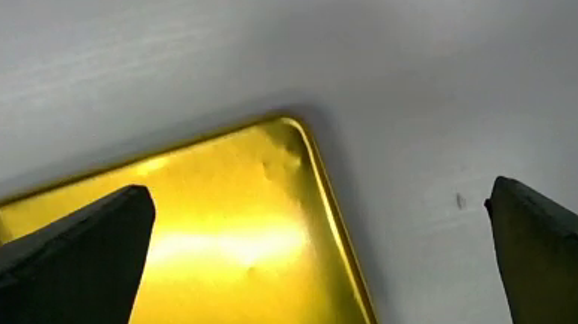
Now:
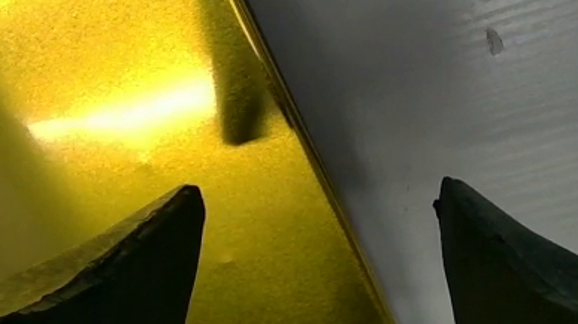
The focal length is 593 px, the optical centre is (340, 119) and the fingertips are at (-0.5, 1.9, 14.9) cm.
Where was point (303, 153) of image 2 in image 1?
[348, 266]
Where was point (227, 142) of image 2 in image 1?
[302, 260]
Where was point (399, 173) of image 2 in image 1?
[407, 285]
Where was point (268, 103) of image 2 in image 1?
[330, 235]
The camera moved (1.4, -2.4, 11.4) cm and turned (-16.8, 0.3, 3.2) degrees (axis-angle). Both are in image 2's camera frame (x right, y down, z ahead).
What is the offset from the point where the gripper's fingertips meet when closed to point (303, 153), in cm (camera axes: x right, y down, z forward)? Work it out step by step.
In image 1: (348, 266)
Lens distortion: small
With the camera's turn undone = (348, 266) rotated by (16.8, -0.3, -3.2) degrees = (348, 89)
Disparity in y = 89 - 153 = -64 px
Pixels from centre = 89 - 119 = -30 px
Depth = (focal length * move down - pixels from centre * move ahead) / disparity = (593 * (-2.4) - (-30) * 11.4) / (-64) = (-1423.2 - (-342)) / (-64) = -1081.2 / (-64) = 16.9 cm
Right of the camera = (x - centre x) * depth / focal length = (303 - 340) * 16.9 / 593 = -1.1 cm
Down from the camera = (y - centre y) * depth / focal length = (153 - 119) * 16.9 / 593 = 1.0 cm
Offset = (right, down, depth) - fingertips = (-1.1, 1.0, 16.9) - (-0.5, 1.9, 14.9) = (-0.6, -0.9, 2.0) cm
Between the fingers? no
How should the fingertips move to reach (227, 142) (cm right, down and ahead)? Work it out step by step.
In image 1: (302, 260)
Lens distortion: small
With the camera's turn undone = (302, 260) rotated by (16.8, -0.3, -3.2) degrees = (303, 86)
Disparity in x = 303 - 227 = 76 px
Pixels from centre = 303 - 340 = -37 px
Depth = (focal length * move right - pixels from centre * move ahead) / disparity = (593 * 1.4 - (-37) * 11.4) / 76 = (830.2 - (-421.8)) / 76 = 1252 / 76 = 16.5 cm
Right of the camera = (x - centre x) * depth / focal length = (227 - 340) * 16.5 / 593 = -3.1 cm
Down from the camera = (y - centre y) * depth / focal length = (142 - 119) * 16.5 / 593 = 0.6 cm
Offset = (right, down, depth) - fingertips = (-3.1, 0.6, 16.5) - (-0.5, 1.9, 14.9) = (-2.6, -1.3, 1.6) cm
Between the fingers? no
